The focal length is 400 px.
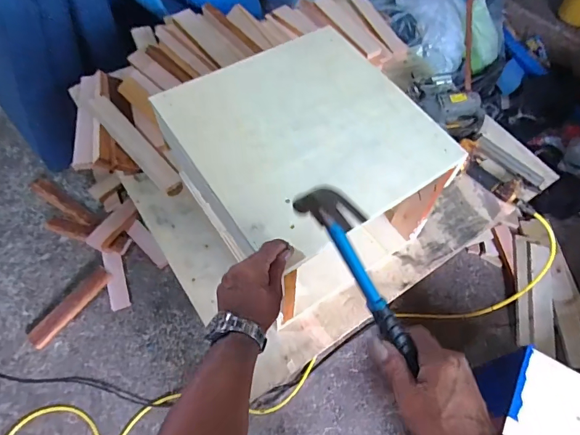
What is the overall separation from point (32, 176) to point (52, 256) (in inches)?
16.20

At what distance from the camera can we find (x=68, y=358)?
1311 mm

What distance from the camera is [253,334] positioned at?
0.477 metres

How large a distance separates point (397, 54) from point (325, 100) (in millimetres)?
733

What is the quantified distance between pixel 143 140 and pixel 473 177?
0.867 meters

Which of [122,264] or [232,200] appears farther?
[122,264]

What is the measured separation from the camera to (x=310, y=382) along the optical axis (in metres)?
1.292

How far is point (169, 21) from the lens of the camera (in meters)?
1.239

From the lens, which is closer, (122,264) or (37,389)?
(37,389)

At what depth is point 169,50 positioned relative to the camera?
3.767 ft

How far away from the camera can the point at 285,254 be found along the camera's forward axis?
544mm

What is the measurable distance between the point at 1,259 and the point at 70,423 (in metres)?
0.660

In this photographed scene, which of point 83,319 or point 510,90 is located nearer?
point 83,319

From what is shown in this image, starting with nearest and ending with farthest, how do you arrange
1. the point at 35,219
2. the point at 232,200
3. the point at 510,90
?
the point at 232,200, the point at 35,219, the point at 510,90

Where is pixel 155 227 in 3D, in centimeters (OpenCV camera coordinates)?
(-31.1, 2.2, 94.9)

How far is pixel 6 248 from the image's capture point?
1506 millimetres

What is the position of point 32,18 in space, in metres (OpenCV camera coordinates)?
(-0.792, -0.615, 1.284)

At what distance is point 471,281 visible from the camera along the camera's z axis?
1498mm

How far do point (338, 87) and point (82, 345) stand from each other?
1163 millimetres

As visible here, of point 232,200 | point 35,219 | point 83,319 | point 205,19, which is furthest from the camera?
point 35,219

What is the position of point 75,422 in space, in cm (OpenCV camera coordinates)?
(-63.3, 61.0, 122.6)

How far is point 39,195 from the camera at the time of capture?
63.94 inches

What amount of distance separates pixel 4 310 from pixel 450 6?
210.1 cm
